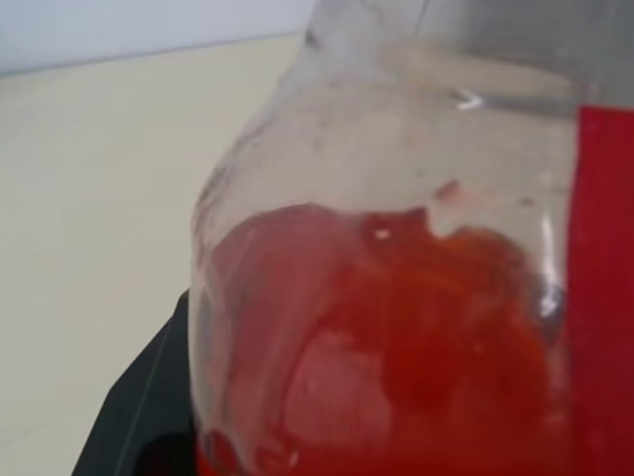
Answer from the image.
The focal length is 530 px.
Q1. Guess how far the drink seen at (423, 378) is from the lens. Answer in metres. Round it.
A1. ~0.07 m.

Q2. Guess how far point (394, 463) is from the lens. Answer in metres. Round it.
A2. ~0.06 m.

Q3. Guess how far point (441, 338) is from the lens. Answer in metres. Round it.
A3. ~0.10 m.

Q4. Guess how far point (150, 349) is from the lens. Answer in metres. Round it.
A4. ~0.08 m.

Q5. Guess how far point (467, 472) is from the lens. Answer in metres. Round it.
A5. ~0.06 m.

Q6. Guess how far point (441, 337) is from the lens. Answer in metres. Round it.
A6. ~0.11 m.

